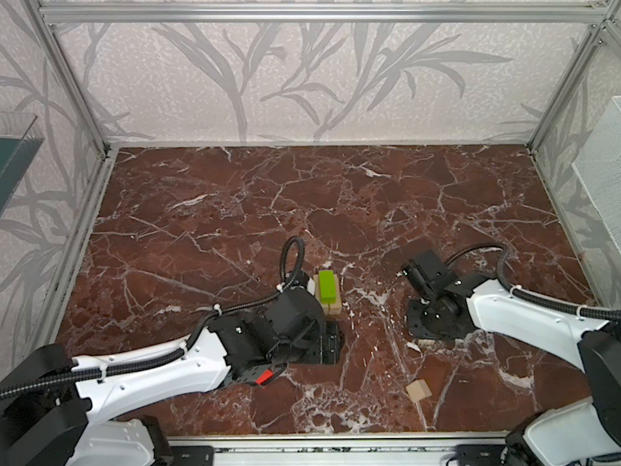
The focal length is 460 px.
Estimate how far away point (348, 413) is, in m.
0.81
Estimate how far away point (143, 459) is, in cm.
61.6
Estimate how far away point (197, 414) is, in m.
0.81
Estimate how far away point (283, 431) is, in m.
0.80
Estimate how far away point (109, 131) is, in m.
1.24
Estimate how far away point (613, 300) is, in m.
0.99
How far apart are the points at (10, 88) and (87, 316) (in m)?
0.48
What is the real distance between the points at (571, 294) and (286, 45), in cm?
82.8
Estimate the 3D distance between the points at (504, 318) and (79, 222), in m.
0.98
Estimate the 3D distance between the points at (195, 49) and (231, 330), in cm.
70.0
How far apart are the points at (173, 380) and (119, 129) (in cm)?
89.6
